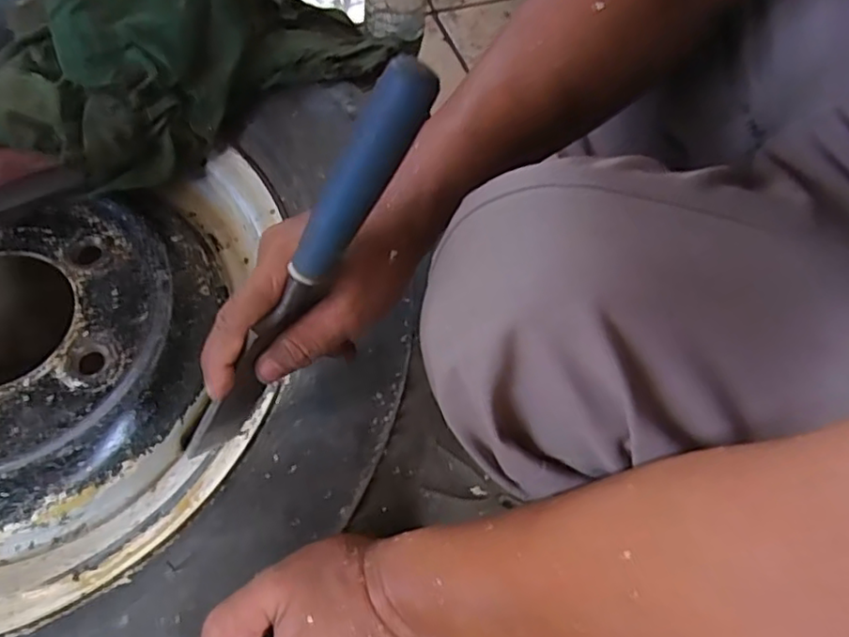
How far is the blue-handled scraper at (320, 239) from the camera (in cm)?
31.3
